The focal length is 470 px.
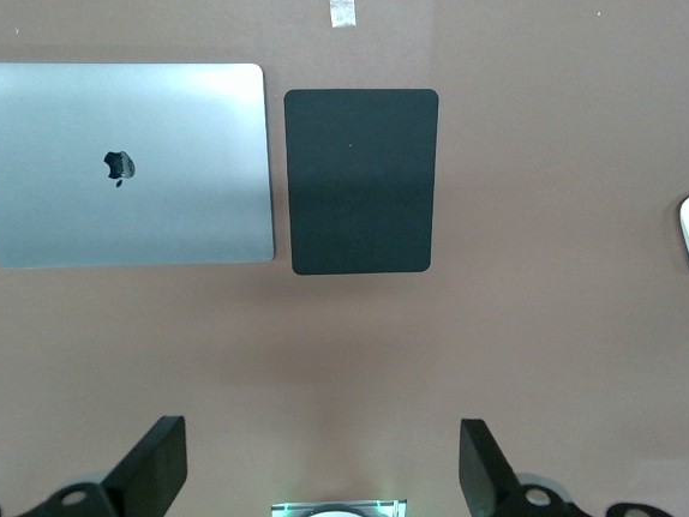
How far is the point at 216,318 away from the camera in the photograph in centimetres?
56.3

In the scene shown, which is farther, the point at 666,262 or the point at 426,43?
the point at 666,262

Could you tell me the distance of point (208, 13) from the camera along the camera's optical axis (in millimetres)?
451

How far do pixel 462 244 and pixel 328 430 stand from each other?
0.31m

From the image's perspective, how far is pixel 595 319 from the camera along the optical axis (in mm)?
591

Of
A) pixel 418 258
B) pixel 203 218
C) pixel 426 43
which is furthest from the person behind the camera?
pixel 418 258

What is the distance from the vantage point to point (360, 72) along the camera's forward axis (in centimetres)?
47.6

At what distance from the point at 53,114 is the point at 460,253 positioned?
1.514 feet

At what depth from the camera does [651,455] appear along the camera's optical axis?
67.4cm

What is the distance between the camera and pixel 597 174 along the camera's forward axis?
0.53 m

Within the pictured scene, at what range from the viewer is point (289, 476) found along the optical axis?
2.139ft

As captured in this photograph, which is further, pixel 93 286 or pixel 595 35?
pixel 93 286

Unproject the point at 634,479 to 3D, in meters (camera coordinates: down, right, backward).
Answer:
(0.332, 0.436, -0.688)

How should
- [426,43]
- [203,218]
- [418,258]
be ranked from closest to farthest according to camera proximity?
[426,43]
[203,218]
[418,258]

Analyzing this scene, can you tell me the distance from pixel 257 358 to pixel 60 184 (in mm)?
294

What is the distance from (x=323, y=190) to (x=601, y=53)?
0.33 meters

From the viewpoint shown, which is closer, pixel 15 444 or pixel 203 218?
pixel 203 218

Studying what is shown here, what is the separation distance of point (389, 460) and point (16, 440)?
0.49 m

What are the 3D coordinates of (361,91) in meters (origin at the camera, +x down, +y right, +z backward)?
(-0.174, 0.018, -0.483)

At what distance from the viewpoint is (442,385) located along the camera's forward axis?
612mm

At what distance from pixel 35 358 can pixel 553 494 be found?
0.63m

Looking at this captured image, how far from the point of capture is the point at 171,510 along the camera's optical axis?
2.169ft

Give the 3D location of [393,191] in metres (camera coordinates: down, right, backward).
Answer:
(-0.075, 0.055, -0.520)
